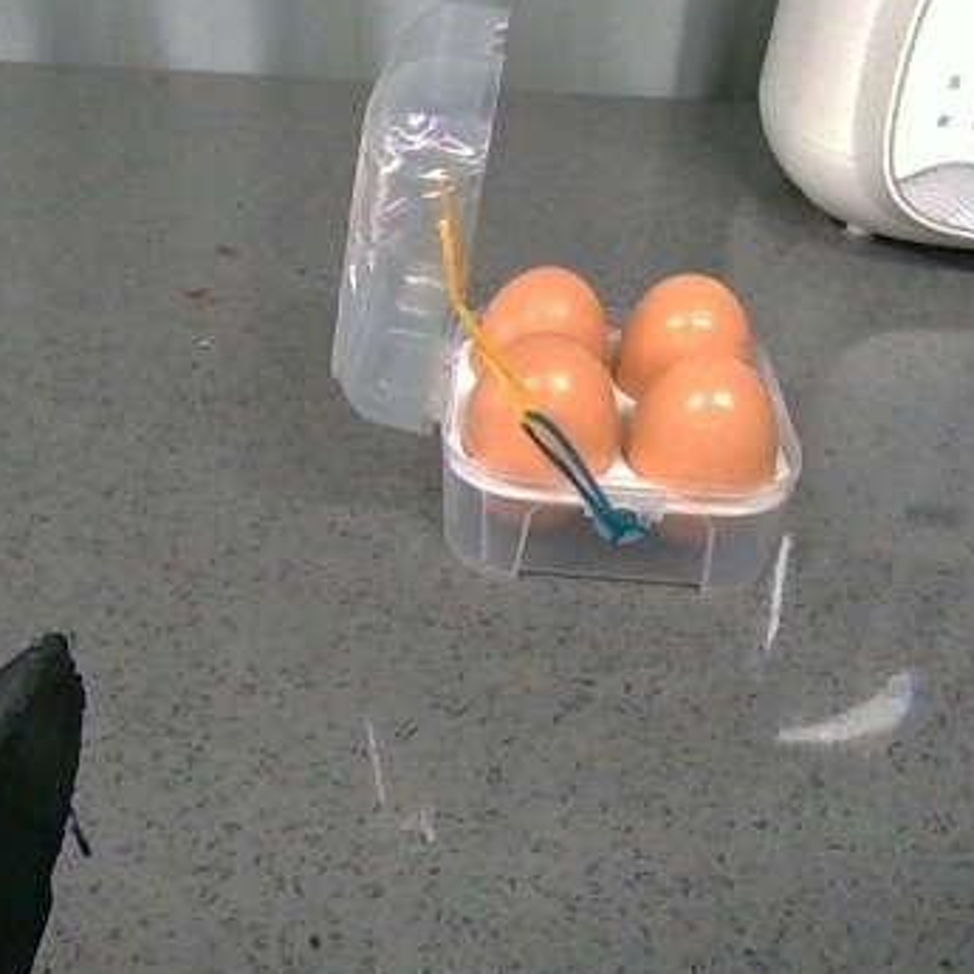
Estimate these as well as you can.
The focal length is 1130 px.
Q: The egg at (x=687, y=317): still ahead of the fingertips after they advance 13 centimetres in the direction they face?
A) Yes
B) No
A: A) Yes
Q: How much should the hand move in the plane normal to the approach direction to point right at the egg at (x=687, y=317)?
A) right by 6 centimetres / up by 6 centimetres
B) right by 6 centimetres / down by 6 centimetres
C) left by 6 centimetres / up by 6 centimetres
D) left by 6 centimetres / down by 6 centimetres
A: B) right by 6 centimetres / down by 6 centimetres
